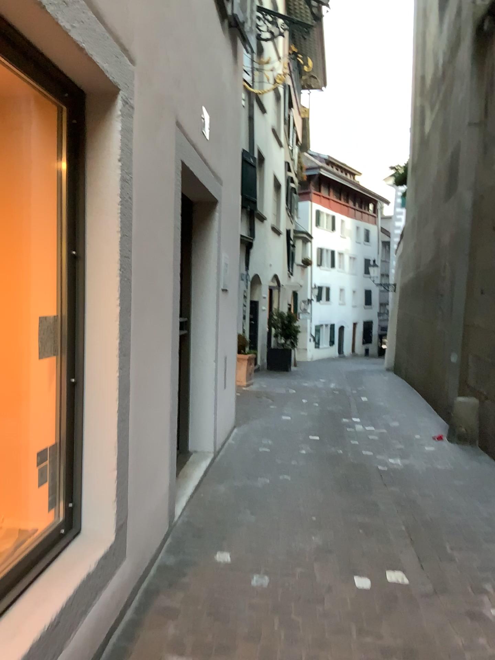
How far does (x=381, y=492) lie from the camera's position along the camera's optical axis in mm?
3865

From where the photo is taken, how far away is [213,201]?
14.6 ft

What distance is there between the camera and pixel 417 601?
8.13ft

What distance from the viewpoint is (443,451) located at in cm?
493

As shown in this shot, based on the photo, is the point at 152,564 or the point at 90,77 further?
the point at 152,564

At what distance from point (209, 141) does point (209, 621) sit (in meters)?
3.08

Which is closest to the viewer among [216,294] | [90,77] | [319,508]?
[90,77]

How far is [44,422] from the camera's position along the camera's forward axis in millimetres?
2123

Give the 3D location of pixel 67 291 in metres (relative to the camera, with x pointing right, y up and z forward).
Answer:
(-0.68, 0.12, 2.09)

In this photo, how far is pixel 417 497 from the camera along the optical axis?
3777 mm

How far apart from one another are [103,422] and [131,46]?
150cm

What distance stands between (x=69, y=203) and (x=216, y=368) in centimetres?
286

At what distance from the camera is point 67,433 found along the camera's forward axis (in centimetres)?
215

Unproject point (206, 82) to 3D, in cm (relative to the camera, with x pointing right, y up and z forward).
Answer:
(-28, 168, 385)

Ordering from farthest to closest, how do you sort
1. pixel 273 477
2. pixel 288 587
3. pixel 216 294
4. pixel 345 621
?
1. pixel 216 294
2. pixel 273 477
3. pixel 288 587
4. pixel 345 621

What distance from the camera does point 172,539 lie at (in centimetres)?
293

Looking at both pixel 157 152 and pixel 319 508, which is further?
pixel 319 508

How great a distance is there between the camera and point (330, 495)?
3771 millimetres

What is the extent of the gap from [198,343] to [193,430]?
2.36ft

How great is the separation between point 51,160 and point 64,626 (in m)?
1.60

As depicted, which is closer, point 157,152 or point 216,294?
point 157,152

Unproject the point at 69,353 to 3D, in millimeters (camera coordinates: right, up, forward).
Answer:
(-682, -117, 2115)

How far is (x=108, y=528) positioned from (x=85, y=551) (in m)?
0.17
